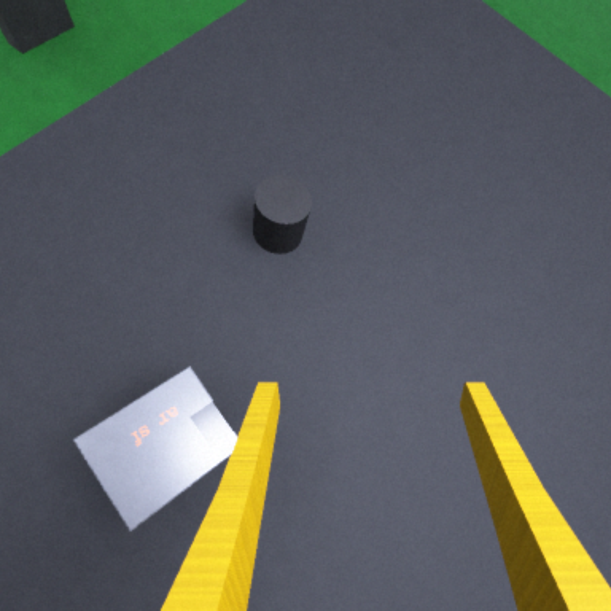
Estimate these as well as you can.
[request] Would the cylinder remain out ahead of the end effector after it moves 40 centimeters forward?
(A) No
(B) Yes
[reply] (A)
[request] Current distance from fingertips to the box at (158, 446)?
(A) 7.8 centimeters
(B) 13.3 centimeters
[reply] (B)
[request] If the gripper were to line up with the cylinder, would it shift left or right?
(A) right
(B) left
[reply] (B)
